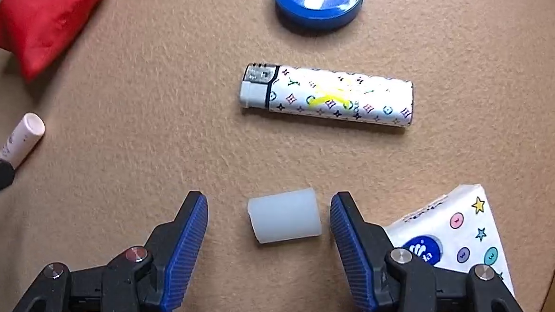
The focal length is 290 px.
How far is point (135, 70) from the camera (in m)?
0.167
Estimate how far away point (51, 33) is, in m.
0.152
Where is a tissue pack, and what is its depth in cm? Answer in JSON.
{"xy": [456, 249], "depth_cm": 8.9}
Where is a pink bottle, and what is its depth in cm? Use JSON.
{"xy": [23, 137], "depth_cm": 15.6}
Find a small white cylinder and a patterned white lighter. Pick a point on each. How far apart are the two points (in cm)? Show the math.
Small white cylinder: pixel (284, 215), depth ≈ 12.0 cm
Patterned white lighter: pixel (328, 97), depth ≈ 13.1 cm
Offset across the image ≈ 5.5 cm
Depth offset = 13.1 − 12.0 = 1.1 cm
Straight-line distance = √(offset across the image² + depth offset²) = √(5.5² + 1.1²) = 5.6 cm
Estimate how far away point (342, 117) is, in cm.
13.2
